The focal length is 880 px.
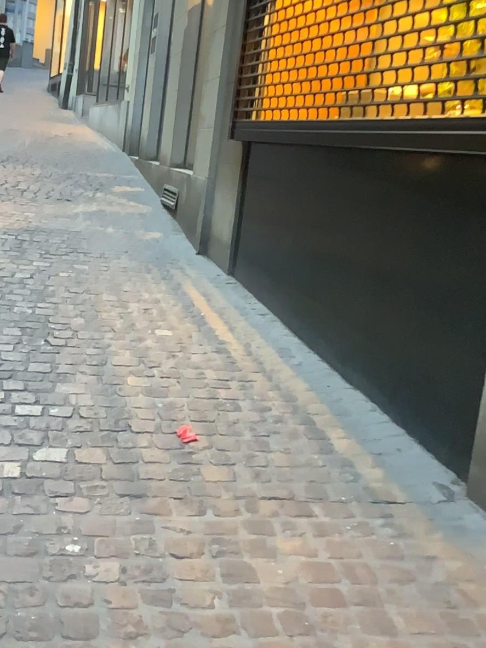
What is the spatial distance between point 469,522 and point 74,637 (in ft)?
4.15

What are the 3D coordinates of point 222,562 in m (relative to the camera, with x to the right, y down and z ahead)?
(-0.05, 0.59, 2.21)

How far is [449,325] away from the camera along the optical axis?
2934mm

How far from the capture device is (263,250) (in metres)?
4.72

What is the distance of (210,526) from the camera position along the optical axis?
2.38 metres

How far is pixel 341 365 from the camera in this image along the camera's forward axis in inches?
145

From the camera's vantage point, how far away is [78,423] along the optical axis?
2894mm

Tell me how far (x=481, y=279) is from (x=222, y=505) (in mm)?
1078

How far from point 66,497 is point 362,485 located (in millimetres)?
920

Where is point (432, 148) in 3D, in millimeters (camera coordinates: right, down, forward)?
(654, -608, 3021)

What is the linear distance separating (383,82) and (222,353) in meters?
1.32

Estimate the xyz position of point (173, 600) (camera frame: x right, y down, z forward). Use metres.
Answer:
(-0.16, 0.63, 2.03)

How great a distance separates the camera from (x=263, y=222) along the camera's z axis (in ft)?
15.6

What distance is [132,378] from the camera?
336 centimetres

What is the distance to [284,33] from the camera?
426 cm

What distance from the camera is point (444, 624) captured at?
2081mm
